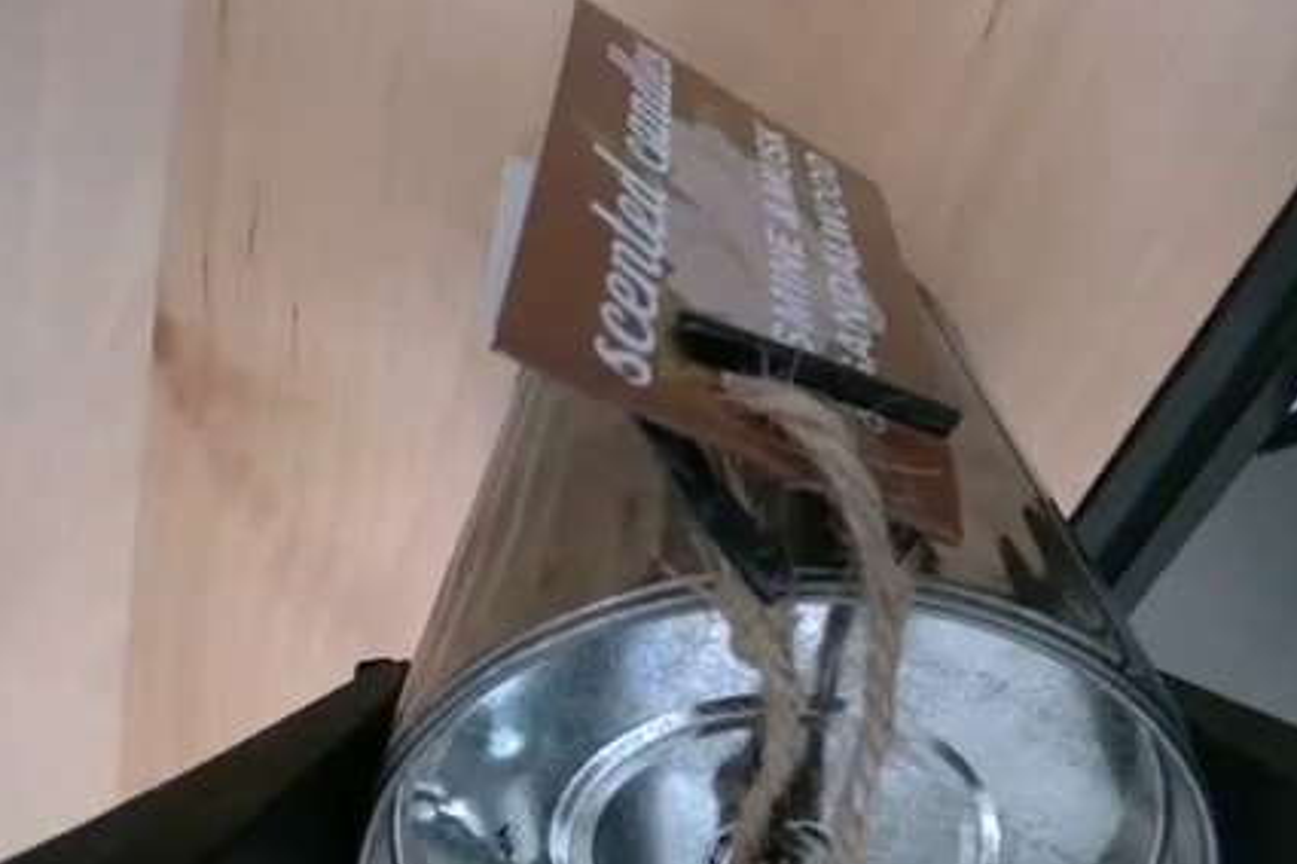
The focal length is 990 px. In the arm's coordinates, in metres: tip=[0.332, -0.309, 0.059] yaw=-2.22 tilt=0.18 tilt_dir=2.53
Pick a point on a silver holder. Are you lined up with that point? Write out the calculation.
Silver holder: pixel (791, 856)
Spot straight below the gripper: (770, 716)
Offset right in the picture ~ -0.001 m
Offset up in the picture ~ 0.008 m (measured in the arm's xy plane; from this camera angle, the point appears below the landing spot)
Picture right, in the arm's axes = (cos(yaw), sin(yaw)) = (cos(-2.22), sin(-2.22)) = (-0.605, -0.797)
Picture up, in the arm's axes = (-sin(yaw), cos(yaw)) = (0.797, -0.605)
Move = offset right * picture right + offset up * picture up = -0.001 * (-0.605, -0.797) + 0.008 * (0.797, -0.605) = (0.007, -0.004) m
Goal = tip + move = (0.332, -0.309) + (0.007, -0.004) = (0.339, -0.313) m
Length of the move = sqrt(0.007**2 + (-0.004)**2) = 0.008 m
Lined up (within 0.02 m)? 0.008 < 0.02, so yes
